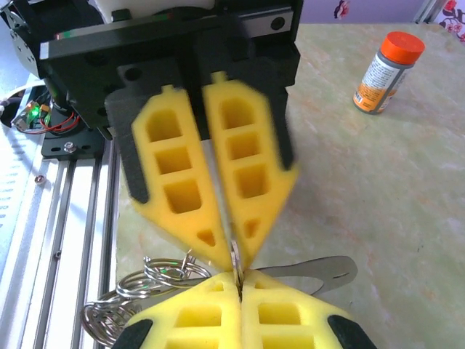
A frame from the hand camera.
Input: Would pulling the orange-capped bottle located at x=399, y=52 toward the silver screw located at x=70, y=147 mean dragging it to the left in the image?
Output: Yes.
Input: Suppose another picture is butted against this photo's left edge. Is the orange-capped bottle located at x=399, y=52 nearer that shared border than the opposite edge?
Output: No.
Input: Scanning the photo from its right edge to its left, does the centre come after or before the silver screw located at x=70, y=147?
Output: Before.
